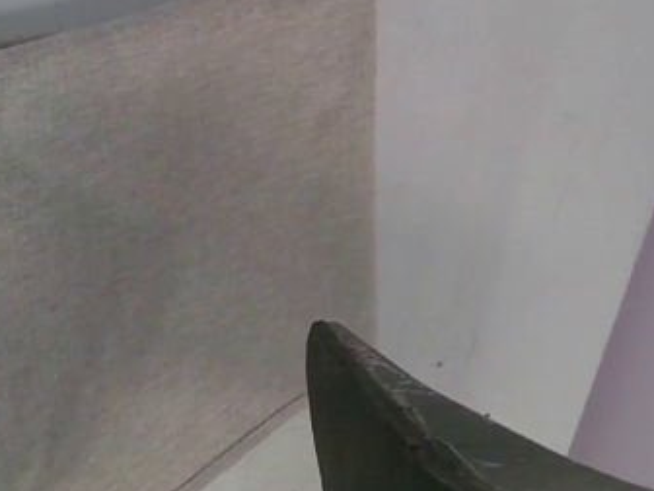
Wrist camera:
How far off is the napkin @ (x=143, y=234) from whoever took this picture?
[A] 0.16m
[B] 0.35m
[B]

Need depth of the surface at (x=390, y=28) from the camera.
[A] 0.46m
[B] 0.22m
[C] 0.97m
[A]

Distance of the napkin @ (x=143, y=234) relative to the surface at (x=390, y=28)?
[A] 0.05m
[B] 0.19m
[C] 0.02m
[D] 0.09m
[B]

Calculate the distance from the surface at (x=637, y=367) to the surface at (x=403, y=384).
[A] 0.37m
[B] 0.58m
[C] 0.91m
[C]

